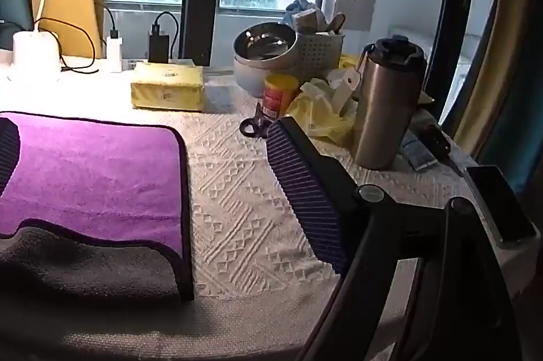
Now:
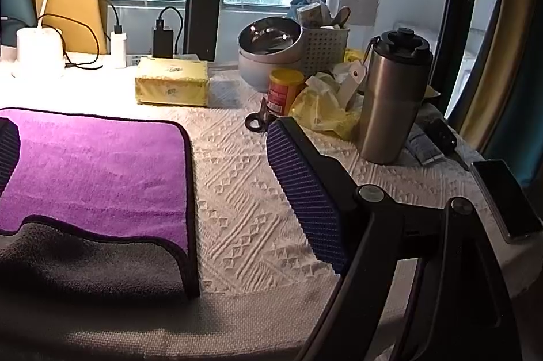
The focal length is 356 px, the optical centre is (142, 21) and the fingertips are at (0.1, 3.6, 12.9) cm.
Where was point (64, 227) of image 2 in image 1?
[60, 231]
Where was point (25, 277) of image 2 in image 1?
[21, 280]
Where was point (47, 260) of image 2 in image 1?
[43, 263]
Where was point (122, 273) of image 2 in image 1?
[117, 277]
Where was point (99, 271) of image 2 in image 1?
[95, 274]
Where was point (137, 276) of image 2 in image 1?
[132, 279]
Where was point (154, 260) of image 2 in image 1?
[148, 263]
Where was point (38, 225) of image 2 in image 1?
[34, 229]
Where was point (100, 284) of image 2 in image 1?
[95, 287]
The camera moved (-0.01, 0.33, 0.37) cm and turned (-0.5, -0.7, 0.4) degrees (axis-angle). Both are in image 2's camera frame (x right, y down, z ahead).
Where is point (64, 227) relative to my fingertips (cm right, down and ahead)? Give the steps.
Same point in image 1: (60, 231)
Lens distortion: too large to triangulate
Estimated depth ~ 26.4 cm
Right of the camera ~ -6.8 cm
Down from the camera ~ 17.8 cm
From the fingertips = (right, down, depth) - fingertips = (-6.8, 17.8, 26.4) - (0.1, 3.6, 12.9) = (-6.9, 14.2, 13.5) cm
Between the fingers? no
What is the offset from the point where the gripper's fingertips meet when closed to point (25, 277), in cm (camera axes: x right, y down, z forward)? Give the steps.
Same point in image 1: (21, 280)
Lens distortion: too large to triangulate
Estimated depth ~ 21.6 cm
Right of the camera ~ -9.4 cm
Down from the camera ~ 20.4 cm
From the fingertips = (right, down, depth) - fingertips = (-9.4, 20.4, 21.6) - (0.1, 3.6, 12.9) = (-9.5, 16.8, 8.7) cm
Between the fingers? no
